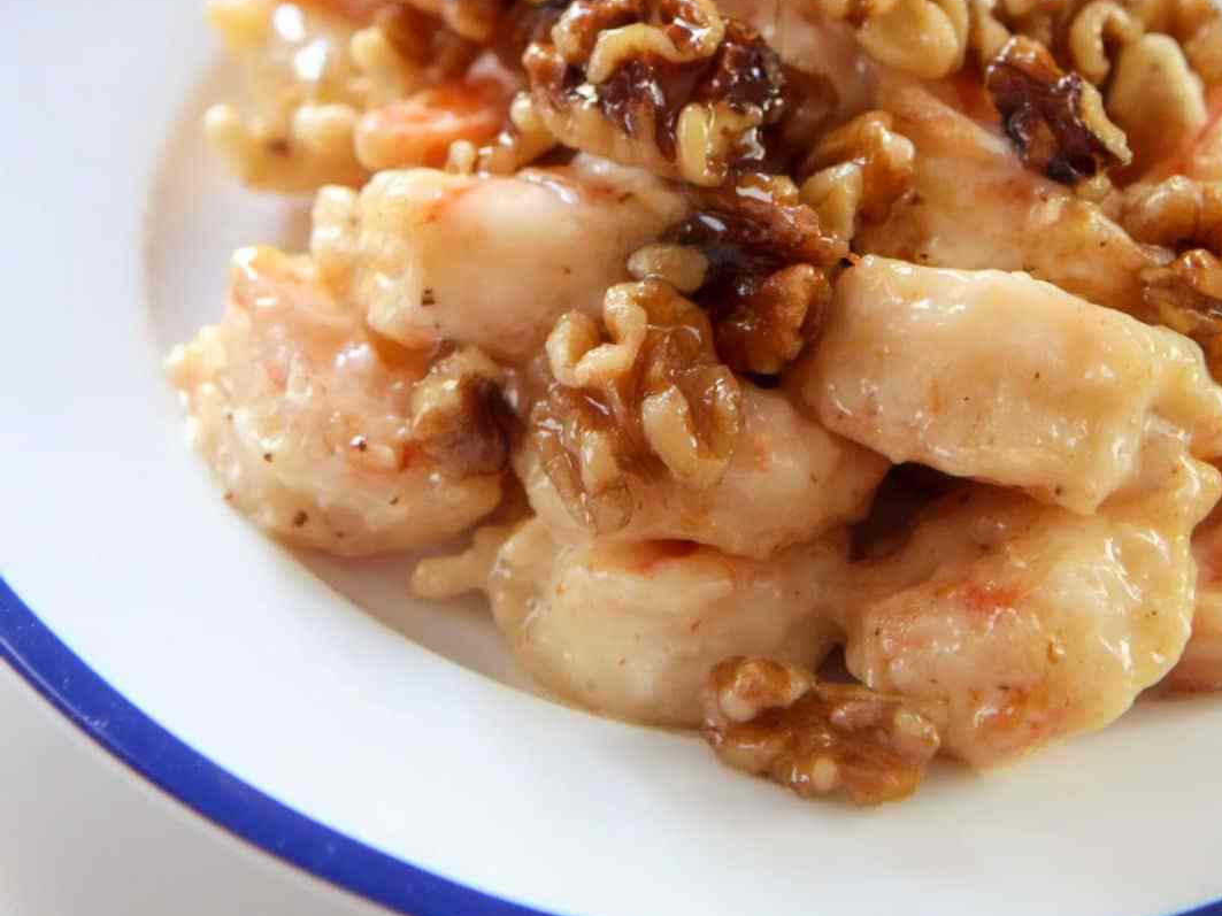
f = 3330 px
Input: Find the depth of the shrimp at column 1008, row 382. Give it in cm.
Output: Looks like 35.6 centimeters.
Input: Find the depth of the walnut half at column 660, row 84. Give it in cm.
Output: Looks like 37.4 centimeters.
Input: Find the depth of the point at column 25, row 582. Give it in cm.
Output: Looks like 35.0 centimeters.
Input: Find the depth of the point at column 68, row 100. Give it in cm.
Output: Looks like 41.4 centimeters.
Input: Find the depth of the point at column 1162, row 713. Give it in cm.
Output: Looks like 36.5 centimeters.
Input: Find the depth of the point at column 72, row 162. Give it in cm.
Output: Looks like 40.7 centimeters.
